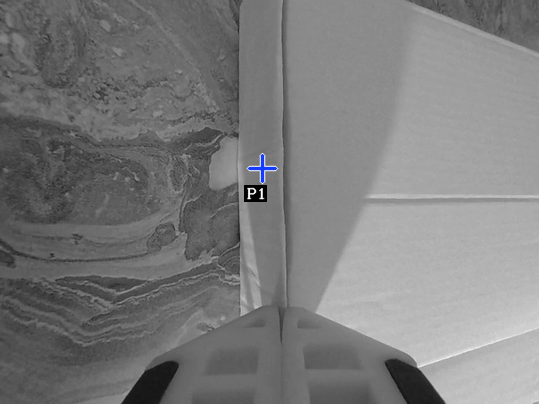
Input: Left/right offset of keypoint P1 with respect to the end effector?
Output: left 0.6 cm
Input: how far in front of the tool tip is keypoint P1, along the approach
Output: about 3.6 cm
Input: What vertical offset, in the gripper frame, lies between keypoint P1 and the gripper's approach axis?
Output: up 3.4 cm
